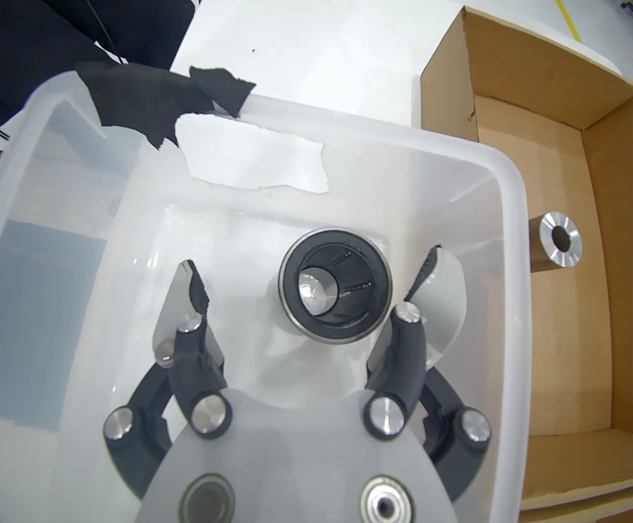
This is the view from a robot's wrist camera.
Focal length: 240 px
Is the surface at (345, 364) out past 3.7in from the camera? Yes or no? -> yes
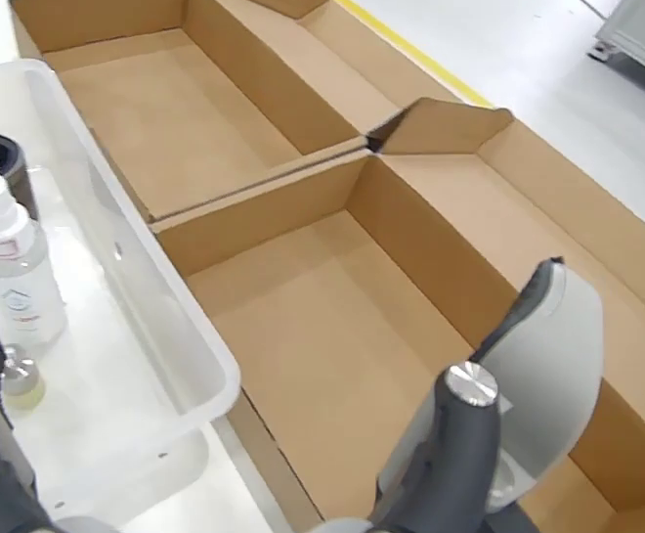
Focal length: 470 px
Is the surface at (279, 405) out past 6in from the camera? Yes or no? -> yes
